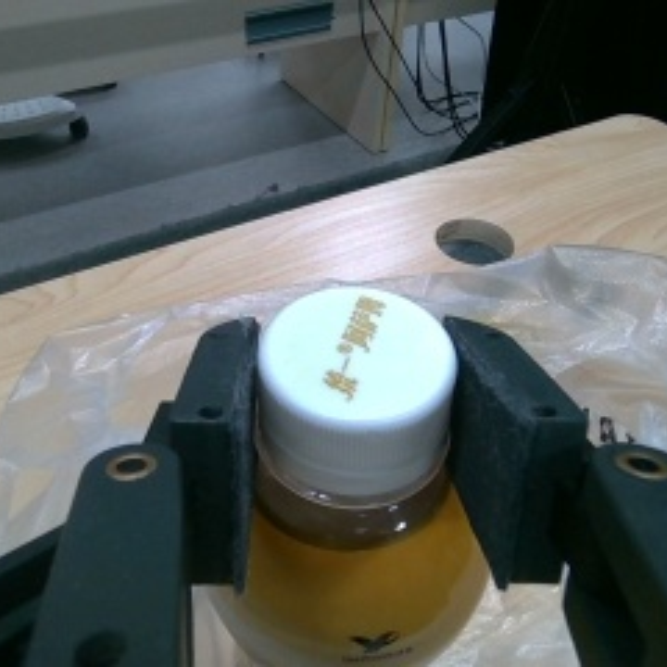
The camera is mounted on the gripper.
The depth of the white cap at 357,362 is 9 centimeters.
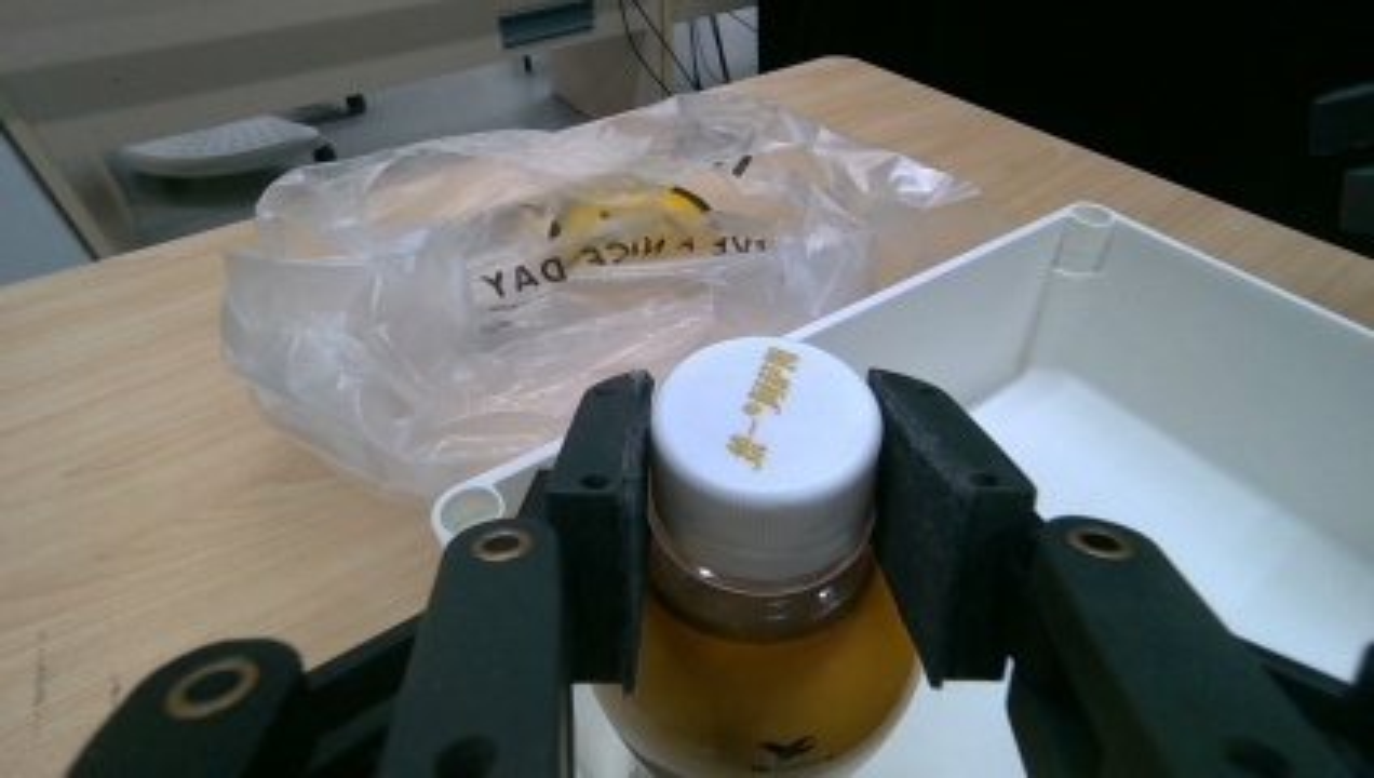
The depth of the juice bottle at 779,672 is 9 centimeters.
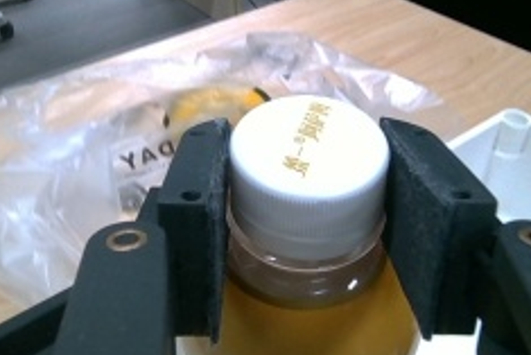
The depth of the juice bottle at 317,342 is 9 centimeters.
